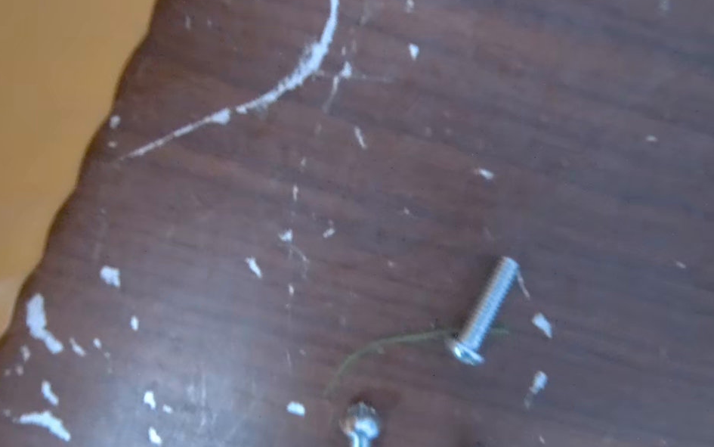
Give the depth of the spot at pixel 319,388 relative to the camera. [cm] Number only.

11.5

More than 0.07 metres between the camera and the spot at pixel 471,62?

yes

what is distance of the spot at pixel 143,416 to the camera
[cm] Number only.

11.5

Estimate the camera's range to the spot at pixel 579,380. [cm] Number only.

11.6

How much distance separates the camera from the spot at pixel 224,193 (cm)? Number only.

11.1

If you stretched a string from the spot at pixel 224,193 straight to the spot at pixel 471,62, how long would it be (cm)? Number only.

5.8

